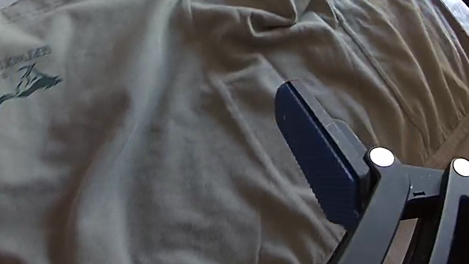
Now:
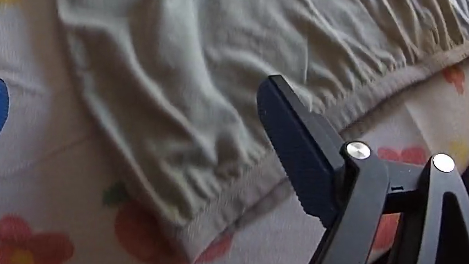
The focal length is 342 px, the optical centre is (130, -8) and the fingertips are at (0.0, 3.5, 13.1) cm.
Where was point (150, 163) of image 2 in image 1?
out of view
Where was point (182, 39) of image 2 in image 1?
out of view
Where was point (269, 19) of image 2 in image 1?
[213, 201]
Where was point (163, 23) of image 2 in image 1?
[80, 248]
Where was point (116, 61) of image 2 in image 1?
out of view
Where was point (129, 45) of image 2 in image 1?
out of view
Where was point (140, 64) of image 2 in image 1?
out of view
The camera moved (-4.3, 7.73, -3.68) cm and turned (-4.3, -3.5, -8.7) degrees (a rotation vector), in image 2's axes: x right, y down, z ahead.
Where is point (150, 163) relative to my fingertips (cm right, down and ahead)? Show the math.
Match in image 1: out of view, so can't triangulate
Depth ~ 10.8 cm
Right of the camera ~ 0.7 cm
Down from the camera ~ 5.9 cm
Offset = (right, down, depth) - fingertips = (0.7, 5.9, 10.8) - (0.0, 3.5, 13.1) = (0.7, 2.4, -2.3) cm
Between the fingers? maybe
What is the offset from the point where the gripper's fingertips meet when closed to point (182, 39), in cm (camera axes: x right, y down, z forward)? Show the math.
Match in image 1: out of view, so can't triangulate
Depth ~ 15.1 cm
Right of the camera = (x - centre x) * depth / focal length = (182 - 130) * 15.1 / 342 = 2.3 cm
Down from the camera = (y - centre y) * depth / focal length = (39 - (-8)) * 15.1 / 342 = 2.1 cm
Offset = (right, down, depth) - fingertips = (2.3, 2.1, 15.1) - (0.0, 3.5, 13.1) = (2.3, -1.4, 2.0) cm
Between the fingers? no
